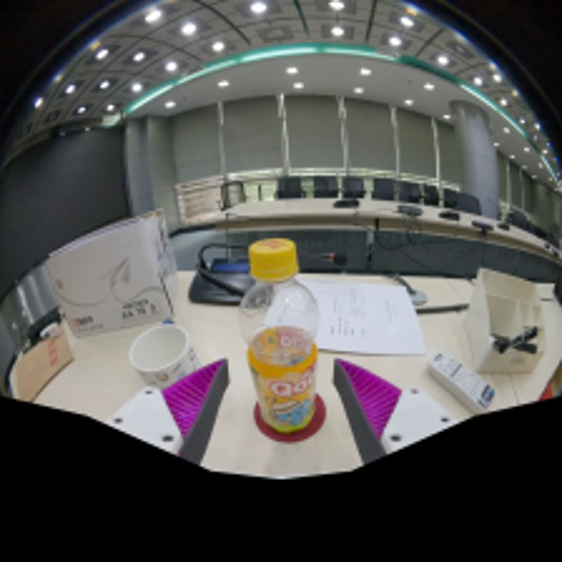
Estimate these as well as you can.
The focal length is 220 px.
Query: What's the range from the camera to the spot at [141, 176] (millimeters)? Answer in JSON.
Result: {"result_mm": 3423}
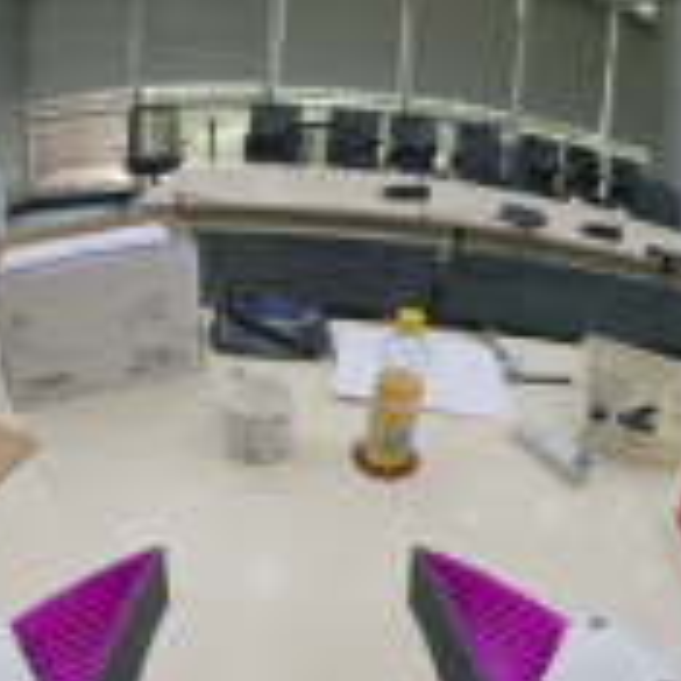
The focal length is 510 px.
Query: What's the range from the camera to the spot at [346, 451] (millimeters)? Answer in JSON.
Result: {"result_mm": 676}
